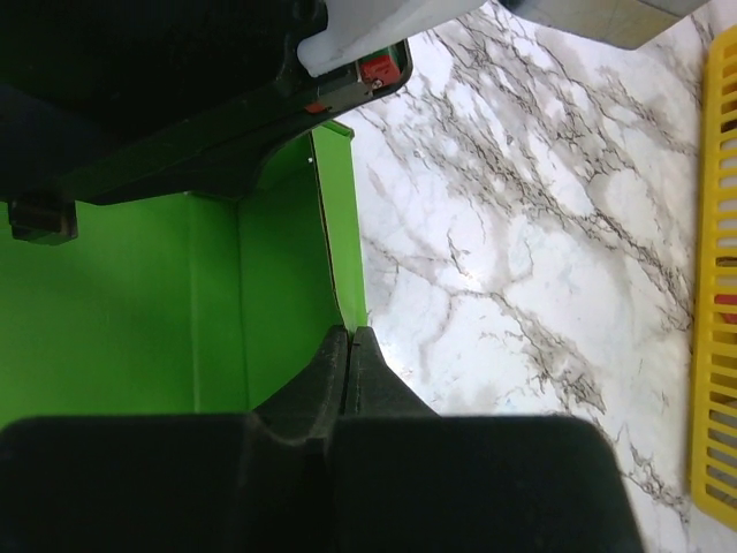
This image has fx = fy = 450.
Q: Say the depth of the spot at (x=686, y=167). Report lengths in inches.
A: The spot at (x=686, y=167) sits about 14 in away.
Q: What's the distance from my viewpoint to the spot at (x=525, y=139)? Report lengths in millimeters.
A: I'd estimate 297 mm.
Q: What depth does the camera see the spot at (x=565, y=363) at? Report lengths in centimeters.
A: The spot at (x=565, y=363) sits about 31 cm away.
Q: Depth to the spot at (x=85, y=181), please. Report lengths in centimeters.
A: I'd say 9 cm.
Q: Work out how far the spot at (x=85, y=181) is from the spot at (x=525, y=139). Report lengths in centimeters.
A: About 27 cm, straight-line.
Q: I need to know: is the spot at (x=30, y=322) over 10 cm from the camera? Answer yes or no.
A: yes
